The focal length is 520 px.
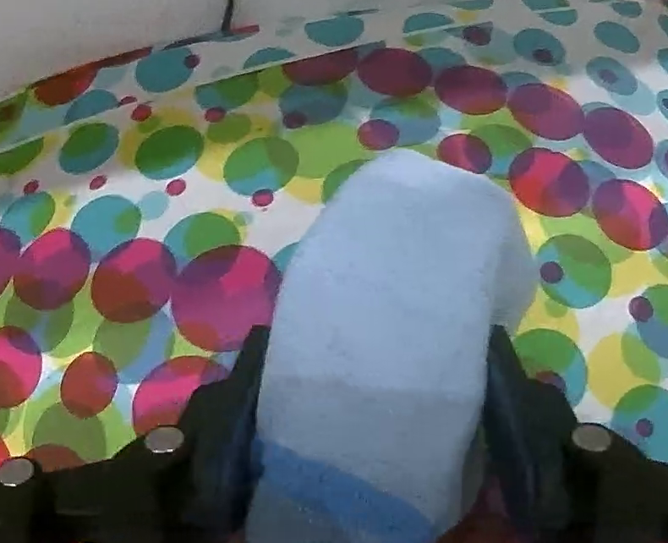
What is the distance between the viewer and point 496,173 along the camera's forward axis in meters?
0.16

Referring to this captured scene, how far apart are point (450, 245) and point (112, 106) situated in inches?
5.79

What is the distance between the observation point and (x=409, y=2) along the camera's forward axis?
8.24 inches

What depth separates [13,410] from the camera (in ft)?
0.41

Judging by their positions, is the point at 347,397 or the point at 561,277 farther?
the point at 561,277

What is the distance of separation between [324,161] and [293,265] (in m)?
0.07

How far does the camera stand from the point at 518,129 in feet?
0.56

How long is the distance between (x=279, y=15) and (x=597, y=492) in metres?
0.21

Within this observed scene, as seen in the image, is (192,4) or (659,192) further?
(192,4)

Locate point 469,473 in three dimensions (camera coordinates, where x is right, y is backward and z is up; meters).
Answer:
(0.025, -0.093, -0.039)

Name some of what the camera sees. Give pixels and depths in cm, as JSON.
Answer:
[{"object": "polka-dot tablecloth", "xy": [43, 276], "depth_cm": 14.6}, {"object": "light blue sock", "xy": [390, 353], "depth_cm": 8.9}]

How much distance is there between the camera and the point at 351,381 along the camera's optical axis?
0.09 m

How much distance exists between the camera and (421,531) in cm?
7.7

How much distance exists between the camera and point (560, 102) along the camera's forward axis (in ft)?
0.58

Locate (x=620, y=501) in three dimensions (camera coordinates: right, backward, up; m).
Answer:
(0.039, -0.061, -0.034)

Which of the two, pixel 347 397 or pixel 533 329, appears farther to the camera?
pixel 533 329

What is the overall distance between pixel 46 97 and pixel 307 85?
0.11 metres

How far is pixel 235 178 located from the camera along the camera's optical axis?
163mm
